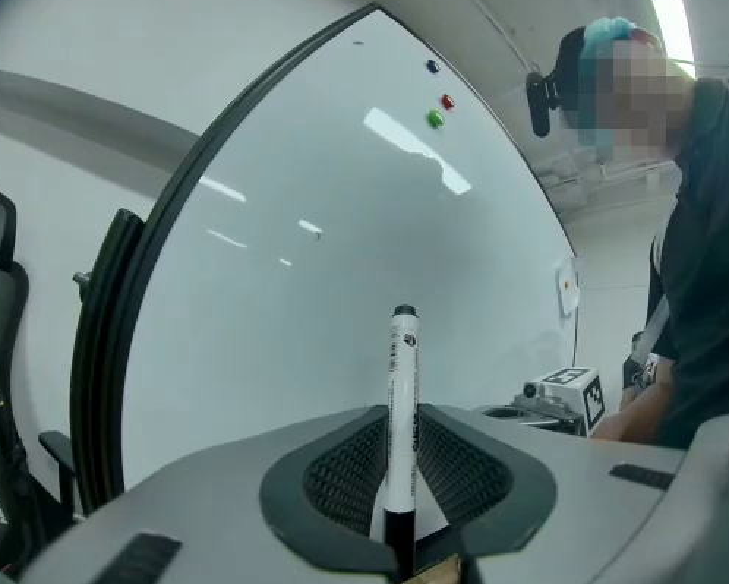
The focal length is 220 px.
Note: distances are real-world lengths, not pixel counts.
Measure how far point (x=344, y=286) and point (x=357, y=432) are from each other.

13.3 centimetres.

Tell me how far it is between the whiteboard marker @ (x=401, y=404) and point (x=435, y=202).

25.0 centimetres.

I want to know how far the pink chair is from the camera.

Can't see any pink chair.

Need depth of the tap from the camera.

Tap not visible.

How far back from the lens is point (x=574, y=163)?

131.8 centimetres.

